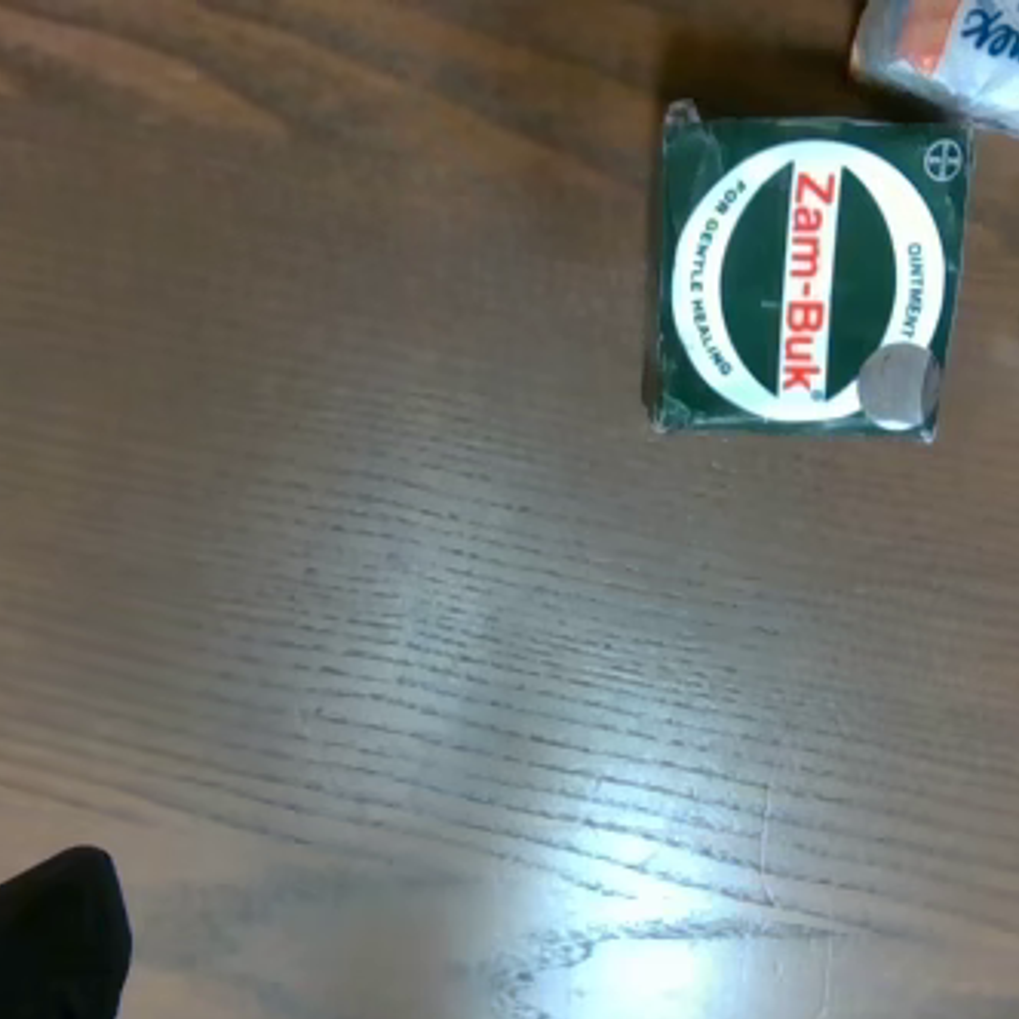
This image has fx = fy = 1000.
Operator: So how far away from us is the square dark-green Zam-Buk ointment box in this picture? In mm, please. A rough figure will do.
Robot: The image puts the square dark-green Zam-Buk ointment box at a depth of 200 mm.
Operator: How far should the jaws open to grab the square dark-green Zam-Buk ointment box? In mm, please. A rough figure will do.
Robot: The width of the square dark-green Zam-Buk ointment box is 60 mm.
